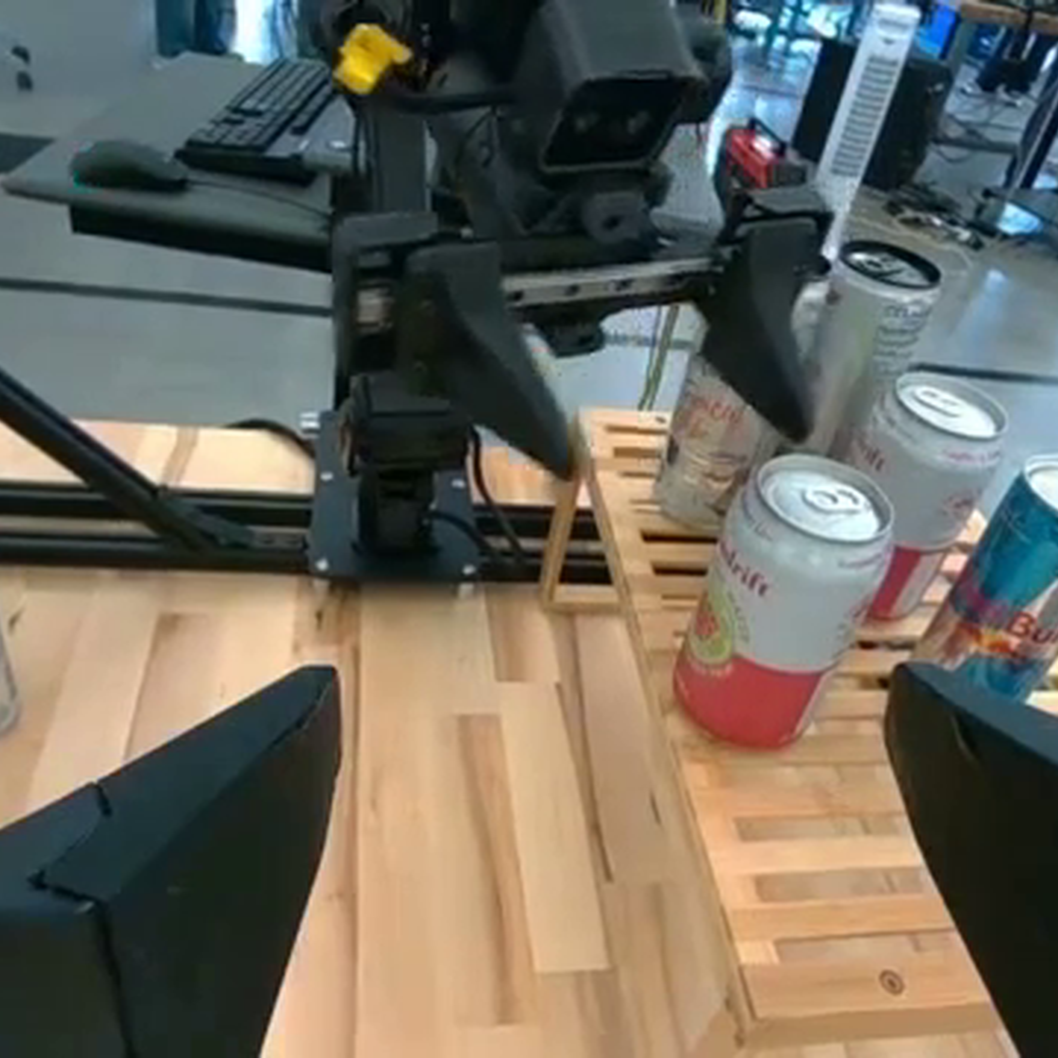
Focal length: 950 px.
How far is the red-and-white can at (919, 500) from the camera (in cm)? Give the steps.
Actual span ≈ 6.2 cm
Edges: (847, 460), (963, 524)
Span in the image = √((963 − 847)² + (524 − 460)²) = 132 px
Depth = focal length × actual span ÷ span in the image = 950 × 6.2 ÷ 132 = 44.6 cm
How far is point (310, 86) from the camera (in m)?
1.304
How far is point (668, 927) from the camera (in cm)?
54.0
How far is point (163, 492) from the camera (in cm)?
65.8
